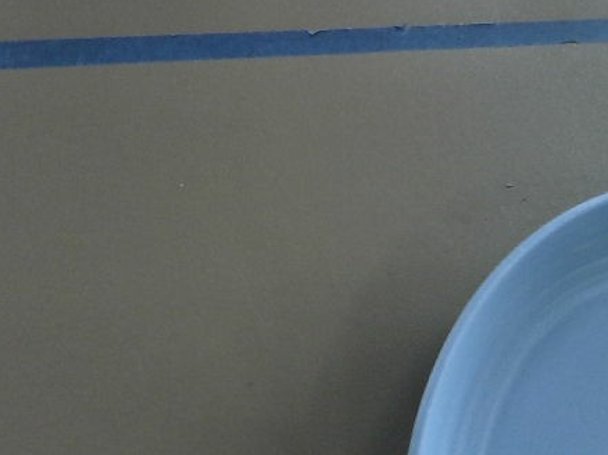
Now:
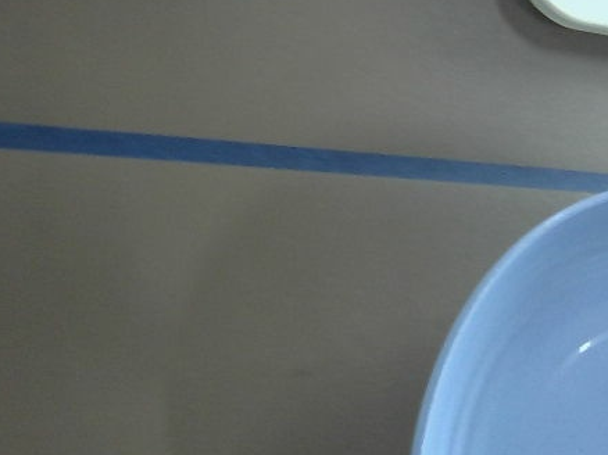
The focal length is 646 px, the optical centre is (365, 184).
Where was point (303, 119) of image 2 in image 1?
out of view
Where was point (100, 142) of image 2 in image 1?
out of view
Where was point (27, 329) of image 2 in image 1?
out of view
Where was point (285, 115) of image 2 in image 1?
out of view
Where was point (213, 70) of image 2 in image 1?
out of view
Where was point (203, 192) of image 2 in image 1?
out of view
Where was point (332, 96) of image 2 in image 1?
out of view
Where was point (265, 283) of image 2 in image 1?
out of view
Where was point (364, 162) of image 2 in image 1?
out of view
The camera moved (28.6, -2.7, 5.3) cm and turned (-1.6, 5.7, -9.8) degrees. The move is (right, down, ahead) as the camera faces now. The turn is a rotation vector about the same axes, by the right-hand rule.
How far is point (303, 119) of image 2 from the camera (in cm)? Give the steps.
Same point in image 1: out of view, so can't triangulate
Depth ≈ 26.3 cm
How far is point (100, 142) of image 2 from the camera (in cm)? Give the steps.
Same point in image 1: out of view, so can't triangulate
Depth ≈ 23.6 cm
